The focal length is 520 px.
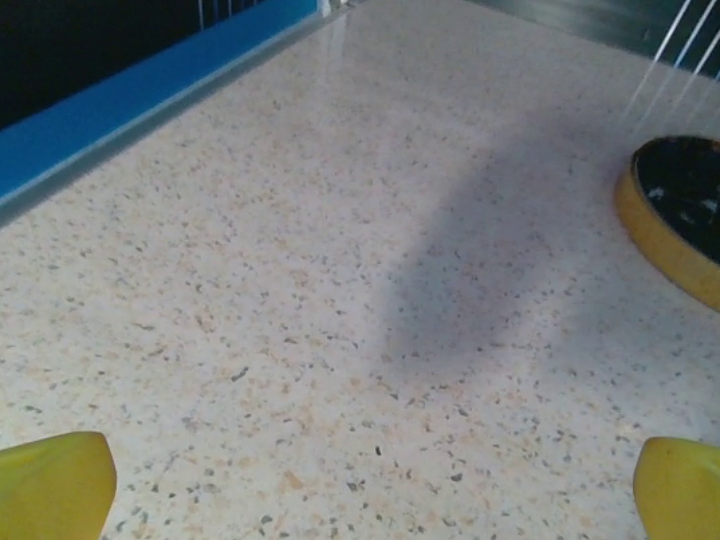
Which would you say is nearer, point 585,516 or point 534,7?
point 585,516

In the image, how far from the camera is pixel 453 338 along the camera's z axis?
223mm

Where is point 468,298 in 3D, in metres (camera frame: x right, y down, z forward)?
(0.050, 0.013, 0.241)

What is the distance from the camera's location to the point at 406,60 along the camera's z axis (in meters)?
0.408

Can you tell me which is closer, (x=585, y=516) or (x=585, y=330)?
(x=585, y=516)

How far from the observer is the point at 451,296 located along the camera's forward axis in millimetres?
240

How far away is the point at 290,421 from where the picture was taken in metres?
0.187

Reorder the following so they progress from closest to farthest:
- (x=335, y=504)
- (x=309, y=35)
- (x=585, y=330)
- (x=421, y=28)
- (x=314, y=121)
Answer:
(x=335, y=504), (x=585, y=330), (x=314, y=121), (x=309, y=35), (x=421, y=28)

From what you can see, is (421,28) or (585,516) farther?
(421,28)

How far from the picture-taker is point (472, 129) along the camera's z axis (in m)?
0.347

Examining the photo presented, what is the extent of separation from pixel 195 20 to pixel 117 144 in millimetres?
141

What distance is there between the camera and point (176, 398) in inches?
7.37

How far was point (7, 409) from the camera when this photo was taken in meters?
0.176

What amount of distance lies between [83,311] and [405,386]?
13.1 centimetres

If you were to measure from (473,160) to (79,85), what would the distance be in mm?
254

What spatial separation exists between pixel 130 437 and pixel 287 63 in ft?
0.951

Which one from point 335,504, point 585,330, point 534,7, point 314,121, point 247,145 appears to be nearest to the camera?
point 335,504

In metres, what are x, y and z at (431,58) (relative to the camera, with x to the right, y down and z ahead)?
(0.057, -0.169, 0.416)

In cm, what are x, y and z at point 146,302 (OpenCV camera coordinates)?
(-8.8, 1.3, 21.5)

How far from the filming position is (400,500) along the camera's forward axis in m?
0.173

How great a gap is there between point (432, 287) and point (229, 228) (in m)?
0.100

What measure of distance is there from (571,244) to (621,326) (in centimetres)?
5.5

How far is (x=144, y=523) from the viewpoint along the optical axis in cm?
15.8
